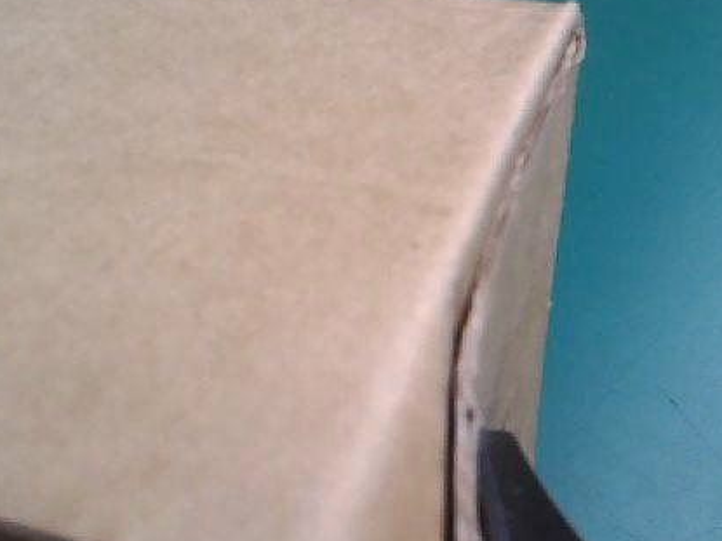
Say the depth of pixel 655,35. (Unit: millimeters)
roughly 415mm

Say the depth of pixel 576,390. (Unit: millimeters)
roughly 290mm

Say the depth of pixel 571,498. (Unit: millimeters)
roughly 264mm

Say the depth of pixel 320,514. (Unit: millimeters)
roughly 68mm

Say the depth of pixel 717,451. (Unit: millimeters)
roughly 265mm

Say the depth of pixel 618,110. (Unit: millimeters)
roughly 382mm

